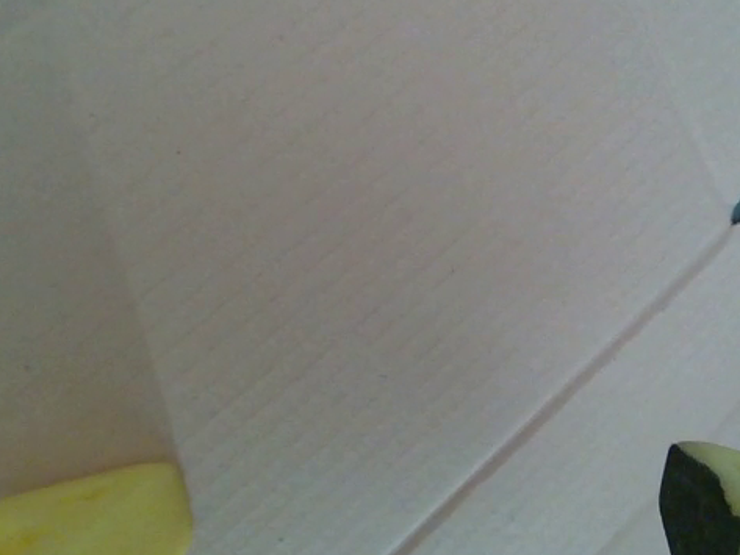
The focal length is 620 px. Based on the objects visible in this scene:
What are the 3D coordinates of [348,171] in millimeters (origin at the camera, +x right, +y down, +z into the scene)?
(-3, -16, 95)

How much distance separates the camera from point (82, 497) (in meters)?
0.084

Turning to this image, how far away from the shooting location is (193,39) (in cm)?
8.3

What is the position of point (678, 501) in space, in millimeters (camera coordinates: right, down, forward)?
(42, 31, 83)

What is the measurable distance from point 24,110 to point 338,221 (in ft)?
0.145

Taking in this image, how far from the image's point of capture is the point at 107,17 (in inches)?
3.13

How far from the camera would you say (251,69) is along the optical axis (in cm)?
8.7

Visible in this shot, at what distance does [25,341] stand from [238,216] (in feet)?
0.108

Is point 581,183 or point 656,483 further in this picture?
point 656,483

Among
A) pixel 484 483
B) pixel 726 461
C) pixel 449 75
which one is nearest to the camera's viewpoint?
pixel 726 461

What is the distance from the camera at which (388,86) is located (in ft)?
0.307

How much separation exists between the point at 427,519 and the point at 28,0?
0.339 ft

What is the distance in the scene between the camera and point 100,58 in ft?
0.264

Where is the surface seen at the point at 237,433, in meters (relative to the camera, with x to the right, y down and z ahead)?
(-0.021, 0.025, 0.100)

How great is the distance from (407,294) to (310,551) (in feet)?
0.158

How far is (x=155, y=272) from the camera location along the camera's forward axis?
0.089 m

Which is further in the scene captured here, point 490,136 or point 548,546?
point 548,546

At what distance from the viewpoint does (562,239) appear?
111 mm

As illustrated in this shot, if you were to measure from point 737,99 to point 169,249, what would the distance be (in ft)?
0.364

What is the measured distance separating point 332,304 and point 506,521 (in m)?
0.060

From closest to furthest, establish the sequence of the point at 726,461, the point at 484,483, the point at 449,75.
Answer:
the point at 726,461 < the point at 449,75 < the point at 484,483

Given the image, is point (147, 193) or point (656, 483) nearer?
point (147, 193)

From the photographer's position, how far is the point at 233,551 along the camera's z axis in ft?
0.343
